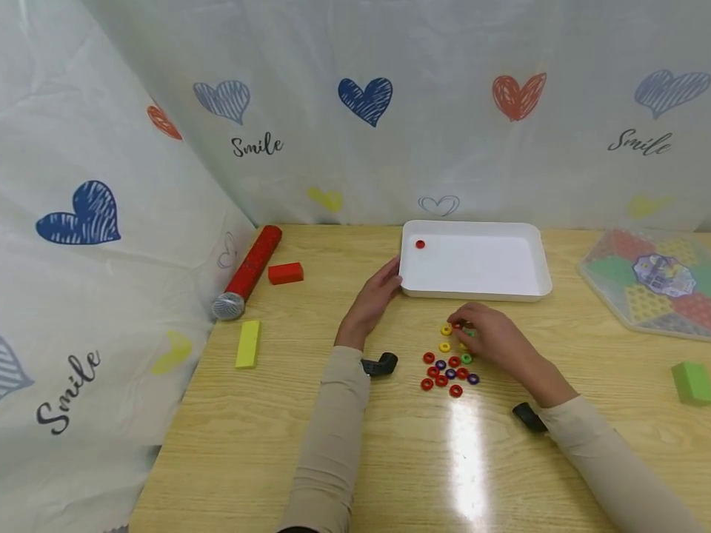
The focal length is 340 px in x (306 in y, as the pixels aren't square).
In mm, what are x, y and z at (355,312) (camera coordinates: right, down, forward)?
(2, 80, 539)

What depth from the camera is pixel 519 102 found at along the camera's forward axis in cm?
45.8

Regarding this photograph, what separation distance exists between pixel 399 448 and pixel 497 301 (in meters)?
0.312

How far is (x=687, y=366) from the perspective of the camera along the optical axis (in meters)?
0.460

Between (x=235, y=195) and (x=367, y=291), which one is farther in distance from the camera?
(x=235, y=195)

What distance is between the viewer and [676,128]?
45.4cm

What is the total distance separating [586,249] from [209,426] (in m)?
0.744

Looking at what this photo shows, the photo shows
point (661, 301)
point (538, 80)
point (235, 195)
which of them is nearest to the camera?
point (538, 80)

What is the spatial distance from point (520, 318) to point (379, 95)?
1.486 ft

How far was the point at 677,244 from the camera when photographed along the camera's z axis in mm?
613

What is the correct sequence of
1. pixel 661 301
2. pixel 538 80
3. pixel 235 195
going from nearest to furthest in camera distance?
pixel 538 80 < pixel 661 301 < pixel 235 195

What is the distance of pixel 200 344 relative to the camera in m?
0.610

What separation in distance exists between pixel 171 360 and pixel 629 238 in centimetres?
85.3

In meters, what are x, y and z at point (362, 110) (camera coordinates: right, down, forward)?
(0.012, -0.254, 0.505)

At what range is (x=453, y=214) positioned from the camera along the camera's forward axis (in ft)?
2.257

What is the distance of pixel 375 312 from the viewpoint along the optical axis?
0.557 m

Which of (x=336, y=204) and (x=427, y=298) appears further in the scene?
(x=336, y=204)

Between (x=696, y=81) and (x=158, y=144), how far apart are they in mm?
707

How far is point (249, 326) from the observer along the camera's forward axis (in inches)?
24.39

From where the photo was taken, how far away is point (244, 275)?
67.1cm

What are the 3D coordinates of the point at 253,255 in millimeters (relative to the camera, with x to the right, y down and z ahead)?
(-194, -23, 694)

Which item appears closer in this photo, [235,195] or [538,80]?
[538,80]

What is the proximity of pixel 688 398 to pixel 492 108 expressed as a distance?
1.814 ft
